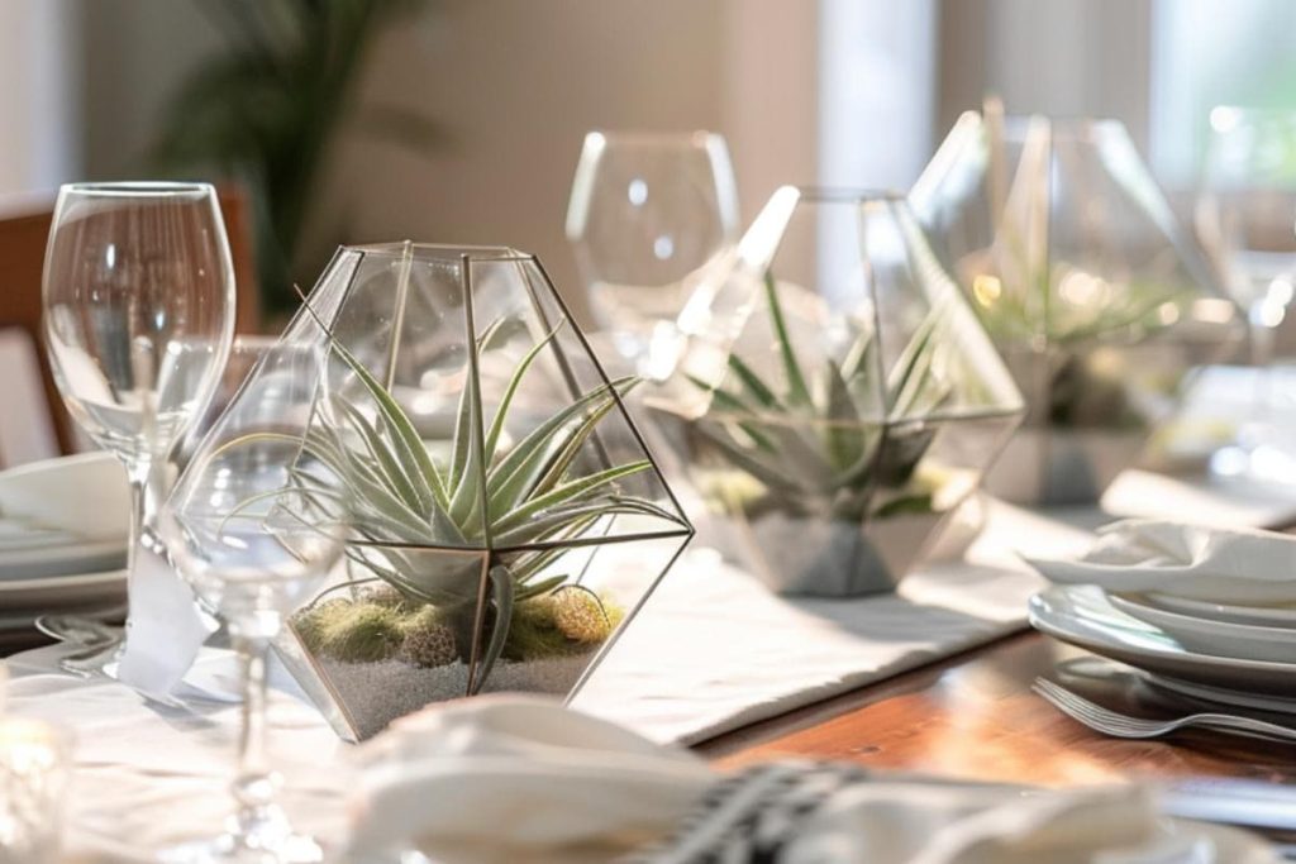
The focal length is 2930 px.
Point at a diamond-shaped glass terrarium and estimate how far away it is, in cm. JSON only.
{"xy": [456, 481], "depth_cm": 123.7}
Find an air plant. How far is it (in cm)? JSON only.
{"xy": [465, 497], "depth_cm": 123.4}
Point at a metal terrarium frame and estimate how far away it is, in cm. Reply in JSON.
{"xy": [484, 459], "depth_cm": 122.9}
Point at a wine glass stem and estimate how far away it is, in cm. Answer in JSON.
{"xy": [255, 741], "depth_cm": 108.9}
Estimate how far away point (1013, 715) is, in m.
1.310
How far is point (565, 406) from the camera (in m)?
1.288
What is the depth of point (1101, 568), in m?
1.362
